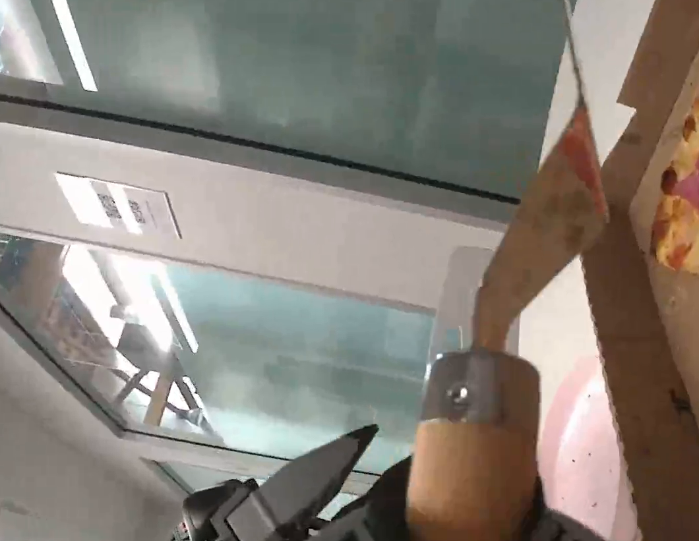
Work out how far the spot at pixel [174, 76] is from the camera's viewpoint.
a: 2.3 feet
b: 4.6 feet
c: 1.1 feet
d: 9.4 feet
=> b
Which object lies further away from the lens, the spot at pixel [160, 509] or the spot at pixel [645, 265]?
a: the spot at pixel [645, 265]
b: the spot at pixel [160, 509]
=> b
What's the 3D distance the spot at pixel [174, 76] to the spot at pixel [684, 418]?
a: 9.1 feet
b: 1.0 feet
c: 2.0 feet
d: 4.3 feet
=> d
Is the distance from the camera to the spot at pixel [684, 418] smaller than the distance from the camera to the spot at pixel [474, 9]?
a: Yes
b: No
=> a
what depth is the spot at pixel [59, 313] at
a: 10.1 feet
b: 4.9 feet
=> a
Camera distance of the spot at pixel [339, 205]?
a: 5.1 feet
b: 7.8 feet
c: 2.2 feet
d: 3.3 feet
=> a
